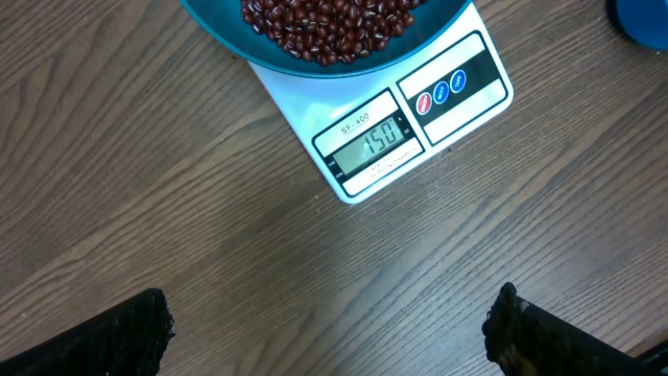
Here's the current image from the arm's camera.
Could you tell me the side and height adjustment to line the gripper up with the scale located at [374, 121]? Report lengths in millimetres. Say it as you would aloud.
=> Twenty-nine millimetres right and seven millimetres up
If the gripper moves 100 millimetres in the direction it points, is it still short of the scale located at [374, 121], or not?
=> Yes
